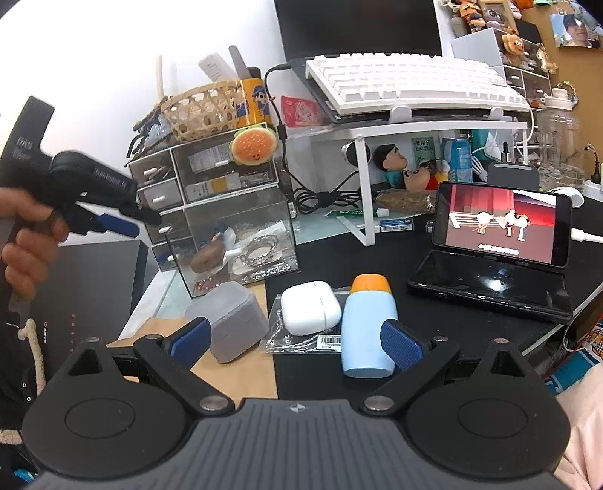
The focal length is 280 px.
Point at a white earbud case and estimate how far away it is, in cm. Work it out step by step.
Pixel: (310, 307)
Endpoints: (282, 315), (338, 301)
Apparent size = sqrt((338 - 282)^2 + (315 - 301)^2) = 58 px
Real size: about 4.4 cm
Distance from the camera = focal length * real size / apparent size = 280 * 4.4 / 58 = 21.2 cm
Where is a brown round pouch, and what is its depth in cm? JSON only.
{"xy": [207, 258], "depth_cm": 29.6}
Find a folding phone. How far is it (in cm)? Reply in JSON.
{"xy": [498, 241], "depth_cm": 22.7}
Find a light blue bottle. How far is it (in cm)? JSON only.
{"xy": [367, 327], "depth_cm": 17.7}
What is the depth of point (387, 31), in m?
0.38
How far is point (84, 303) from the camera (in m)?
0.41
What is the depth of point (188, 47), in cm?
39.8
